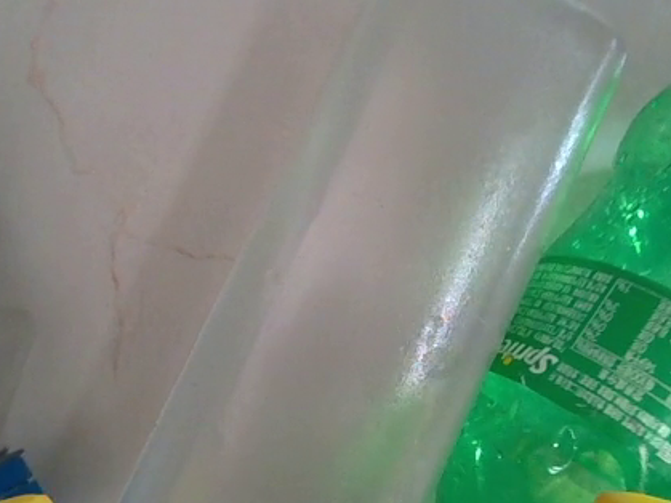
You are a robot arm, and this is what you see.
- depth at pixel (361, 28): 18.2 cm.
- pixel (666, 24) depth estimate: 19.3 cm.
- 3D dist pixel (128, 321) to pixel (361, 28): 10.4 cm.
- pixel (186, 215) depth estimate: 17.1 cm.
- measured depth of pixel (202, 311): 16.8 cm.
